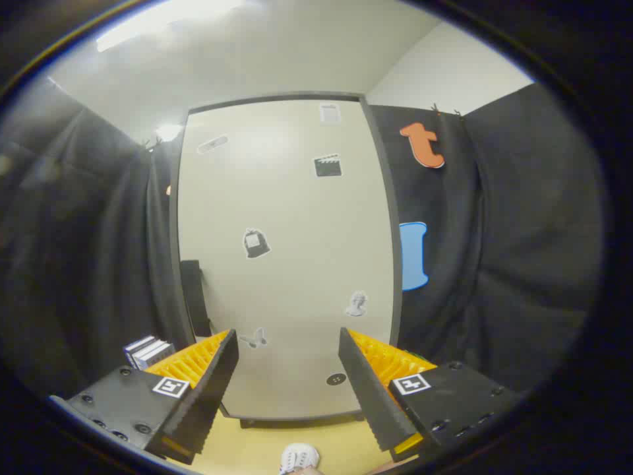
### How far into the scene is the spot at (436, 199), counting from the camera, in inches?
about 36.3 in

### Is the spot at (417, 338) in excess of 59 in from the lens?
nope

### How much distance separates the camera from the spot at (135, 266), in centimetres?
about 72.0 cm

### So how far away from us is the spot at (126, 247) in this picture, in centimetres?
about 67.9 cm

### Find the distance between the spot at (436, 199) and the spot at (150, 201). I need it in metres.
about 1.418 m

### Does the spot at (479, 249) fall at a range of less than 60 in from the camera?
yep

